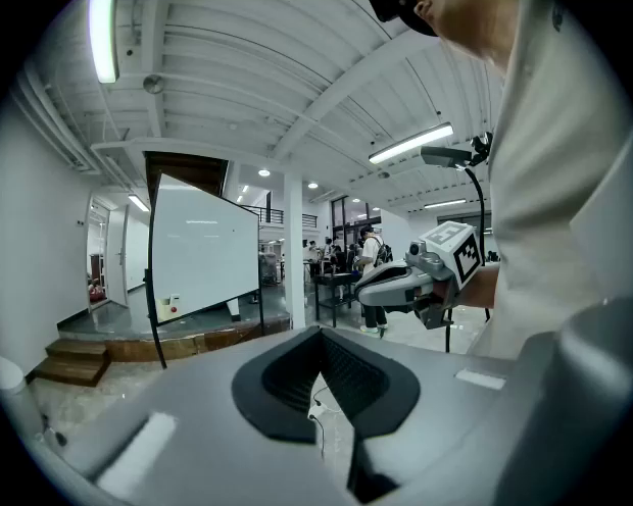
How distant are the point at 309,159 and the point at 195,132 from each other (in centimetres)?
186.1

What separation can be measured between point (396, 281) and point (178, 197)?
1.216m

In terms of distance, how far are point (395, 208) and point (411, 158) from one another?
8.816 feet

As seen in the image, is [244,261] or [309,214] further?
[309,214]

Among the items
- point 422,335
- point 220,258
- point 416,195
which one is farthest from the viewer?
point 416,195

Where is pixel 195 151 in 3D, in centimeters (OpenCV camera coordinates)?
(-165.6, -139.2, 155.7)

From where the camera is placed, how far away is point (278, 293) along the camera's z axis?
3667 mm

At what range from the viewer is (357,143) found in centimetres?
202.7

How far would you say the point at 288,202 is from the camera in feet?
7.925

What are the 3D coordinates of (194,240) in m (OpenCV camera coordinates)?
(-0.856, -0.090, 0.918)

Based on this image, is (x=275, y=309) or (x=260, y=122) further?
(x=275, y=309)

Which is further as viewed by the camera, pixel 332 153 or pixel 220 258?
pixel 332 153

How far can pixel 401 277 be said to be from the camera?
198mm

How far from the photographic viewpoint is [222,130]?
5.092ft

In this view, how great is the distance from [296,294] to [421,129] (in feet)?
10.155

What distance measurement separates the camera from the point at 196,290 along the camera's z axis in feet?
2.991

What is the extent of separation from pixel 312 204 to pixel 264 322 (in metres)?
4.274

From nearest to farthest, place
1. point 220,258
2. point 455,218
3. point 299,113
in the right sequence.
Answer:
point 220,258, point 299,113, point 455,218

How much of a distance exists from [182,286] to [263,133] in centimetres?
214.5

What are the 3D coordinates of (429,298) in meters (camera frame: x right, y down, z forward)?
(0.167, 0.068, 0.194)

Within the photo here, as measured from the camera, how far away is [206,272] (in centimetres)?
102.2

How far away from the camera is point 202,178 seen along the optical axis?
212.8 centimetres

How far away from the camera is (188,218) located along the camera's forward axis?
33.85 inches
